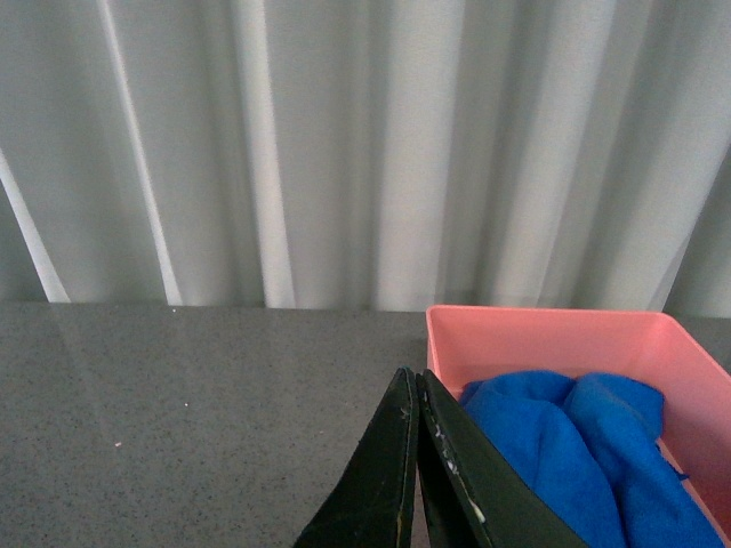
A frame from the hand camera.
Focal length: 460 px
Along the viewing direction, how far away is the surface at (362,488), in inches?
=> Somewhere near 2.6 inches.
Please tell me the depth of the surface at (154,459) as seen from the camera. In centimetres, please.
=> Maybe 42.1 centimetres.
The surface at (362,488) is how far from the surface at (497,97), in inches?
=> Close to 21.5 inches.
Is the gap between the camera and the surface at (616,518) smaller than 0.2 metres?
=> No.
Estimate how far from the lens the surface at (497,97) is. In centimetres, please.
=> I'd estimate 53.0 centimetres.
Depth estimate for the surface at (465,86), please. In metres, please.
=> Somewhere near 0.510 metres.
